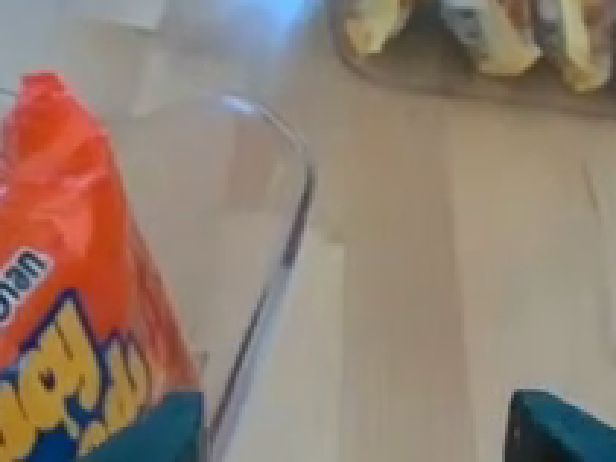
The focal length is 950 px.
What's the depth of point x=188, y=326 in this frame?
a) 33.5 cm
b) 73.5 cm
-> a) 33.5 cm
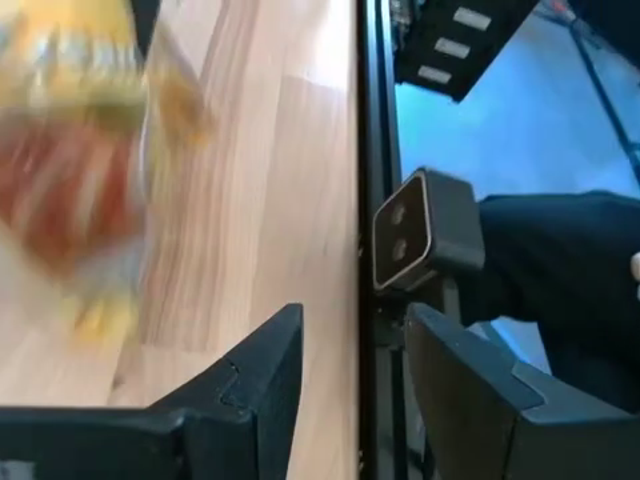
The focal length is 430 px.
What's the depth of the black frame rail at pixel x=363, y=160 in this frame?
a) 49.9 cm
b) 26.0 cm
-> b) 26.0 cm
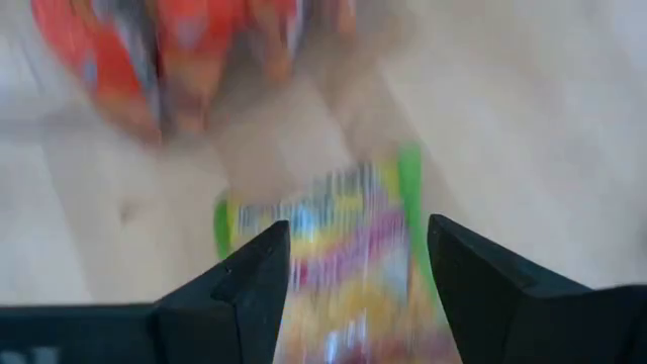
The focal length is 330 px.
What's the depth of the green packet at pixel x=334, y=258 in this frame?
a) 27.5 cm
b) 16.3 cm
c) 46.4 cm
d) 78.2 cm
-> b) 16.3 cm
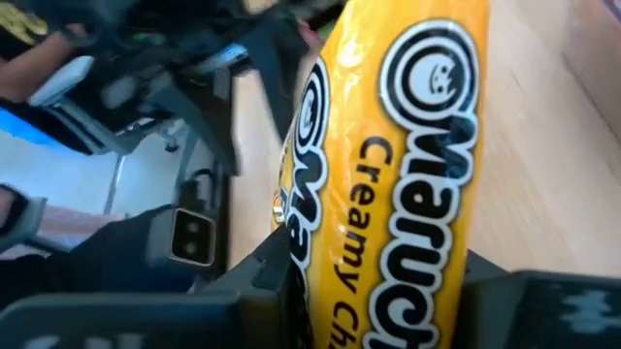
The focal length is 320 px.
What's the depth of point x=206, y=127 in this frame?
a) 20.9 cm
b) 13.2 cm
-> a) 20.9 cm
